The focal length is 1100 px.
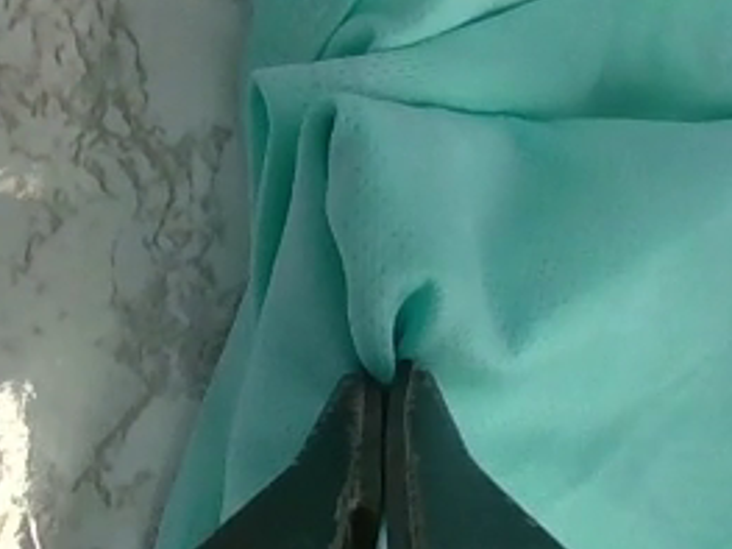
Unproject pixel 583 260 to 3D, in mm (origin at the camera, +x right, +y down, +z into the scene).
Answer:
(36, -2, 179)

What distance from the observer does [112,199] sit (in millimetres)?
167

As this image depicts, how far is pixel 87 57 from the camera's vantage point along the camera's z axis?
6.30 inches

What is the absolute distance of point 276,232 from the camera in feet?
0.534

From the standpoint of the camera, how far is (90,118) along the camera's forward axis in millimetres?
162

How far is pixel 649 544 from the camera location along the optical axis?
209 millimetres

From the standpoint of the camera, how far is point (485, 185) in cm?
16.9

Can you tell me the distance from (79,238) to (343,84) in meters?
0.047

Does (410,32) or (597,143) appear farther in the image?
(597,143)

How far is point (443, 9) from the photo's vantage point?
0.165 metres

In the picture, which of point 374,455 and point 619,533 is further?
point 619,533

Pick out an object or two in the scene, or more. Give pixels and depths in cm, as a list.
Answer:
- cloth [605, 232]: 18.2 cm

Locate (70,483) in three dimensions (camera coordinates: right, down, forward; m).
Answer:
(-0.047, 0.033, 0.174)

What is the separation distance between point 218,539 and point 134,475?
0.311 ft

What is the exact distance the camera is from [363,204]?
0.152 meters

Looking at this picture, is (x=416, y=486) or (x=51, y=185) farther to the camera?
(x=51, y=185)
